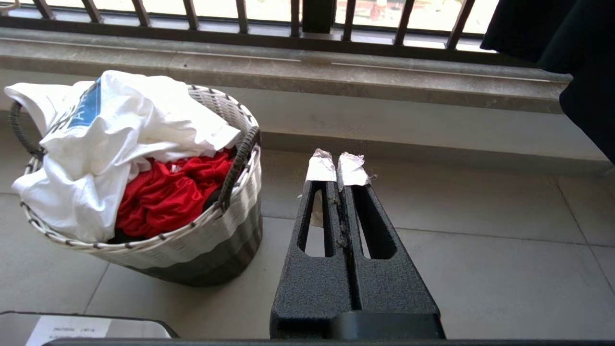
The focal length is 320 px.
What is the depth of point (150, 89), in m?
0.477
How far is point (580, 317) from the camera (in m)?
0.699
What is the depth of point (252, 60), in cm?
80.2
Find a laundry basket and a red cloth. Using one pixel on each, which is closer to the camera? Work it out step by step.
Laundry basket: at (199, 255), depth ≈ 52.7 cm
Red cloth: at (167, 195), depth ≈ 44.8 cm
Comparison: 44.8 < 52.7
Answer: red cloth
